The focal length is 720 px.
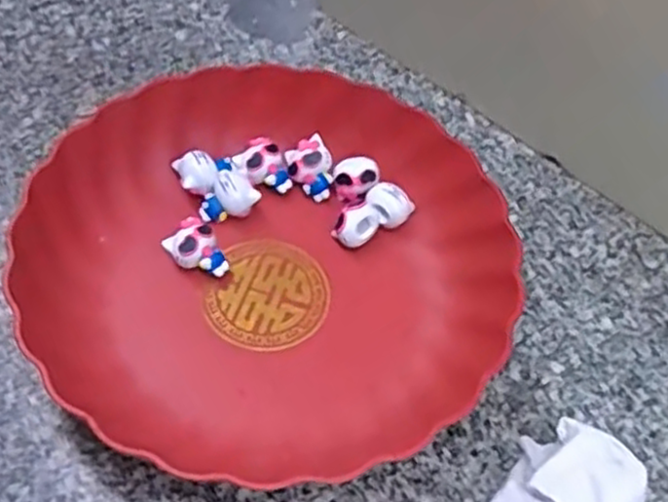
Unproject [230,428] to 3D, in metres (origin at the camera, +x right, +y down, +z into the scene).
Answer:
(-0.051, 0.086, 0.342)

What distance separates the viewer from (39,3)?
1.709 feet

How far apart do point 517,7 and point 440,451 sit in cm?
29.6

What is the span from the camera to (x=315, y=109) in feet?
1.42

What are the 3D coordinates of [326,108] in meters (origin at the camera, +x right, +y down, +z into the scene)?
(-0.005, -0.081, 0.432)

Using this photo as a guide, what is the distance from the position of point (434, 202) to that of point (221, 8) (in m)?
0.23

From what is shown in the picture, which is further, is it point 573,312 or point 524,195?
point 524,195

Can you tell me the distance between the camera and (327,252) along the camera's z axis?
1.365 feet

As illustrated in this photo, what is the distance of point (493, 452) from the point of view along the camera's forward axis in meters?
0.35

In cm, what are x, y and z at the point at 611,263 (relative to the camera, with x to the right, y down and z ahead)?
(15.9, 0.9, 43.3)

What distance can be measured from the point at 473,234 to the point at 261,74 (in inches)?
5.95

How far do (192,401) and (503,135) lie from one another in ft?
0.89

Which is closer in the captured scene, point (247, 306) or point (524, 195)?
point (247, 306)

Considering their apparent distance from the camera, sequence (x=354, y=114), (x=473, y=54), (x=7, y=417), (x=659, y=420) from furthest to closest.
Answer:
(x=473, y=54), (x=354, y=114), (x=659, y=420), (x=7, y=417)

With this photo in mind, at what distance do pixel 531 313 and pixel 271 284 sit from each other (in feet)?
0.47

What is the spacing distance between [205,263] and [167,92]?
103 millimetres

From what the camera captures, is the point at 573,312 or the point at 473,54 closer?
the point at 573,312

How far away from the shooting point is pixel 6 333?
0.36 m

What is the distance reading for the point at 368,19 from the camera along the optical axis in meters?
0.52

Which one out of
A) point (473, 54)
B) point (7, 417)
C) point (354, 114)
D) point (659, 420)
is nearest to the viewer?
point (7, 417)

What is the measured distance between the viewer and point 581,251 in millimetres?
436

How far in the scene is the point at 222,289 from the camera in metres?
0.39

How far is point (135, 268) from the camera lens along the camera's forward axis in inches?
15.34
